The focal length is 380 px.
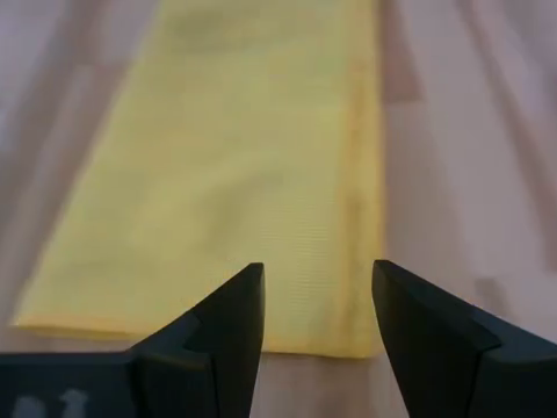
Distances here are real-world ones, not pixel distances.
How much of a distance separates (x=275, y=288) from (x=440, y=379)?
3.78 inches

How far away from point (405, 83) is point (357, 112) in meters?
0.034

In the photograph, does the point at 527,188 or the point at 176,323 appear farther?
the point at 527,188

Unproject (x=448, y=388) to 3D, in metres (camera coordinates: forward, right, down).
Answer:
(0.065, 0.030, 0.032)

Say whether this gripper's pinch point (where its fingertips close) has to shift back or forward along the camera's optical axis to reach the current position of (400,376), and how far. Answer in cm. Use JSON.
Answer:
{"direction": "back", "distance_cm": 2.3}

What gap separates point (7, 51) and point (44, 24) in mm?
37

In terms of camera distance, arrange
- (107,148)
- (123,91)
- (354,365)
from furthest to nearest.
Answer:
(123,91) → (107,148) → (354,365)

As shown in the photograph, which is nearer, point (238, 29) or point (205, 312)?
point (205, 312)

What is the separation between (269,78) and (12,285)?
0.581 feet

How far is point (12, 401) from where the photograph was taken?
0.036m

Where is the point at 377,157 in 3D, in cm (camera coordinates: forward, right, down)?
(18.6, 4.9, -2.6)

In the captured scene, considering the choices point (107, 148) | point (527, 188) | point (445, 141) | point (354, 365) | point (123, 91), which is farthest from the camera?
point (123, 91)

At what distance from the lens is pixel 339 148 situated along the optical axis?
7.61 inches

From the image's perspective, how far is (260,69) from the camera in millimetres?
236

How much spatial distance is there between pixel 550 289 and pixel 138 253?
0.575ft

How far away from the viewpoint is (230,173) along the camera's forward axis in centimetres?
19.6

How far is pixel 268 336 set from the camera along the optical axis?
14.9 centimetres

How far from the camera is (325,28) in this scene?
0.247m

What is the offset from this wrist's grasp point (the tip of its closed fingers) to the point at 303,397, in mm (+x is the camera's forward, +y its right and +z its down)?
(26, -2, 49)

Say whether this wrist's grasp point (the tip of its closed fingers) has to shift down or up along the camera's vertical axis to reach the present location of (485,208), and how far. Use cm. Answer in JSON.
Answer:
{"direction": "up", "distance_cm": 2.0}

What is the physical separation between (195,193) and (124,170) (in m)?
0.048

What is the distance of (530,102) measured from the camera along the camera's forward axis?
18.9 cm

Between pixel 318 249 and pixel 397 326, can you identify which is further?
pixel 318 249

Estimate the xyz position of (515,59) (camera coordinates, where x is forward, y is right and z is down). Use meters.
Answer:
(0.207, 0.132, -0.083)

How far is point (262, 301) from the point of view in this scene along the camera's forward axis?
0.093 metres

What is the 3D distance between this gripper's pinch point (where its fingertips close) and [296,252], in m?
0.057

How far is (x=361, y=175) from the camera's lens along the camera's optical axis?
0.598ft
